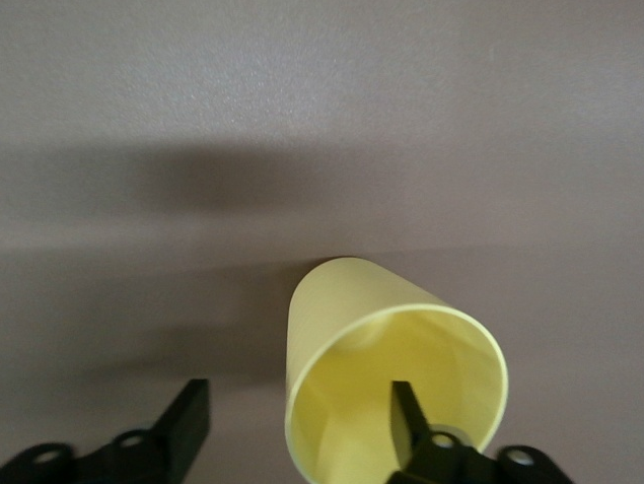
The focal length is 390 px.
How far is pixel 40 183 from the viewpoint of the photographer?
6.46 inches

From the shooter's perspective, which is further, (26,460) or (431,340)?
(431,340)

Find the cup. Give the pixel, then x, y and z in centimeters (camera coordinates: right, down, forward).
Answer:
(343,333), at (0.7, 2.8, 12.0)

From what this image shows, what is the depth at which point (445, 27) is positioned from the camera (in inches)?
7.12

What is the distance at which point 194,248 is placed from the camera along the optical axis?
0.18 m

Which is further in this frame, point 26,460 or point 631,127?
point 631,127

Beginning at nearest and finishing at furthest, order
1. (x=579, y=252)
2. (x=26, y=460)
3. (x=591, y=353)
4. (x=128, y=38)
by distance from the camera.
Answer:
(x=26, y=460) < (x=128, y=38) < (x=579, y=252) < (x=591, y=353)

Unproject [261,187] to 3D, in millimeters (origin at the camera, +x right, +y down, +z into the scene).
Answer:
(-28, -25, 184)

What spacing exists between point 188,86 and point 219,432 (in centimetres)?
17.8

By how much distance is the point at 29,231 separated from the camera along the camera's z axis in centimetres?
16.8

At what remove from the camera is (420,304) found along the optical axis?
0.13 metres

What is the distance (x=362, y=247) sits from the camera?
0.20 m

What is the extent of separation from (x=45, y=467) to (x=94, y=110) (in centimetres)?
12.9

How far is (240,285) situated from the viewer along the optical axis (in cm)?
19.6

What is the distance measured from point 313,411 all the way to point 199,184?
111 mm

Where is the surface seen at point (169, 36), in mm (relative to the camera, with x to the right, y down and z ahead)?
(-62, -83, 159)

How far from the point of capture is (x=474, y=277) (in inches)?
8.72

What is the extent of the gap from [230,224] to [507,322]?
0.17 meters
